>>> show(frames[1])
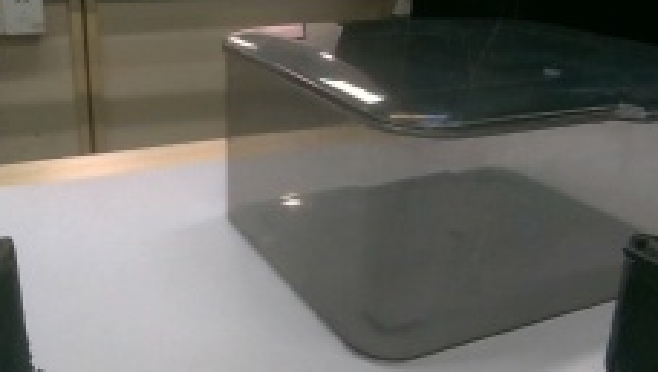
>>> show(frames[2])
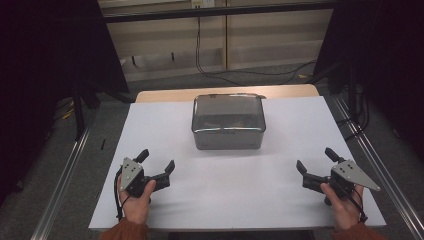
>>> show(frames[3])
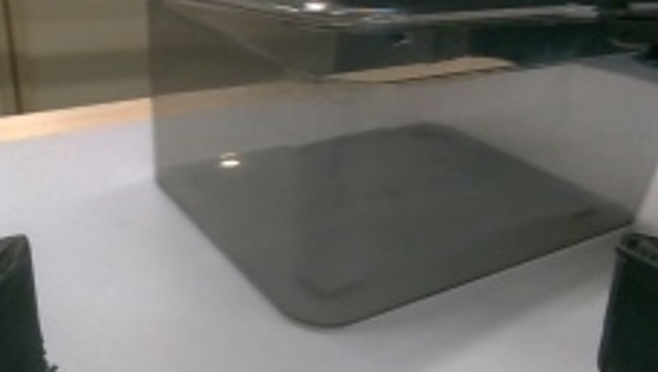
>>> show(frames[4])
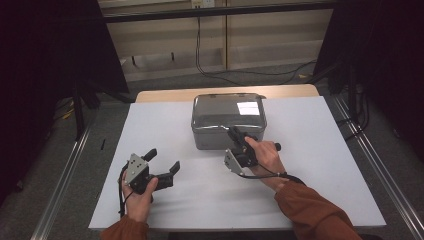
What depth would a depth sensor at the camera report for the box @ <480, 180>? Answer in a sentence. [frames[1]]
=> Looking through the camera, the box @ <480, 180> is about 22.5 cm away.
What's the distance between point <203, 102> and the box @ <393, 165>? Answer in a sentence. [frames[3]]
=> The distance of point <203, 102> from the box @ <393, 165> is about 9.3 cm.
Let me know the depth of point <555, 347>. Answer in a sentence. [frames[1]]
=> Point <555, 347> sits 26.7 cm from the camera.
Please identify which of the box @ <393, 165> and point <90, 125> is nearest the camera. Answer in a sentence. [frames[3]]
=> In the comparison between the box @ <393, 165> and point <90, 125>, the closer to the camera is the box @ <393, 165>.
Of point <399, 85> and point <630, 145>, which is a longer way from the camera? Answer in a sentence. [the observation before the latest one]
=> Comparing how far point <399, 85> and point <630, 145> are from the camera, the farther is point <630, 145>.
